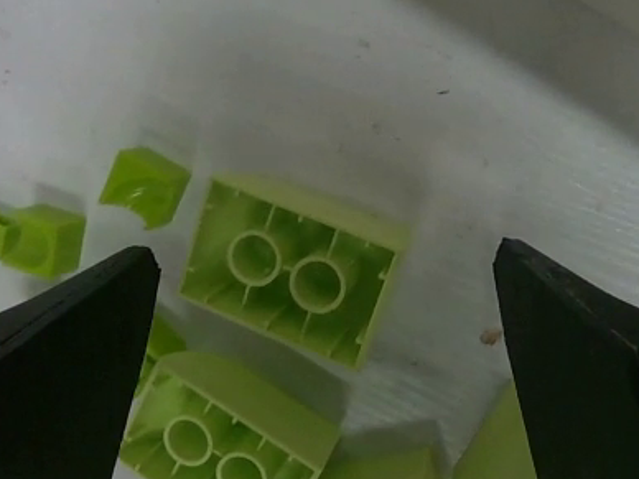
Which way should the gripper move sideways to back away from the lime green lego brick @ (144, 183), left or right, from the camera's view?
Answer:
right
Viewed from the camera, which direction does the lime green lego brick @ (144, 183) move if it trades places with the curved lime brick @ (38, 241): left or right?
Answer:
left
